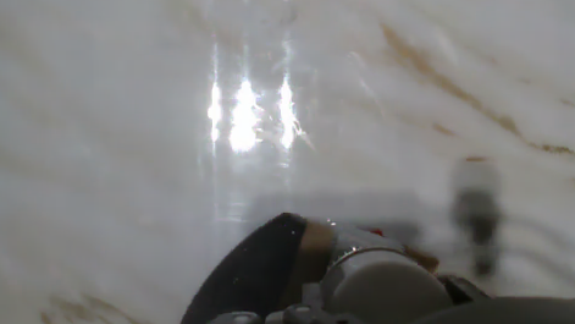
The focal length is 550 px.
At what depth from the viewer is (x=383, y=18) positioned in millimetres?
313

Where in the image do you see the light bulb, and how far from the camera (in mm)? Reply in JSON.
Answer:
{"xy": [386, 291], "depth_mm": 192}

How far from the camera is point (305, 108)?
0.311m

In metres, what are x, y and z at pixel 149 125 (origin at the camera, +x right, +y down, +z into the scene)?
(-0.077, -0.020, 0.307)

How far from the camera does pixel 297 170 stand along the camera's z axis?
31.0cm

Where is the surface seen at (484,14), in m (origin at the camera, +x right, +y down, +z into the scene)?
(0.112, -0.084, 0.315)

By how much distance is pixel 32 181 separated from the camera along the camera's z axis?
0.304 m

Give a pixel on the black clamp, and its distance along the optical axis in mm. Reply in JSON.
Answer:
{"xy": [250, 273], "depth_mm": 257}

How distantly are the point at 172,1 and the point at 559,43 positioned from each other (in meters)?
0.220

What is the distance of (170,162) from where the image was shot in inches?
12.09

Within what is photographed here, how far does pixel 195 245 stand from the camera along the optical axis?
0.307 metres

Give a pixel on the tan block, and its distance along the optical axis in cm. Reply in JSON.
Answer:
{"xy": [316, 246], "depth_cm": 25.2}

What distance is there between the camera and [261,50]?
0.310m

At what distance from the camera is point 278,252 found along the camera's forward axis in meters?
0.255

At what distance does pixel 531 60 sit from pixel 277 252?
0.605ft

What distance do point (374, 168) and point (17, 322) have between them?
0.213 metres

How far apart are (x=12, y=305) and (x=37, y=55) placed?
13.7 cm
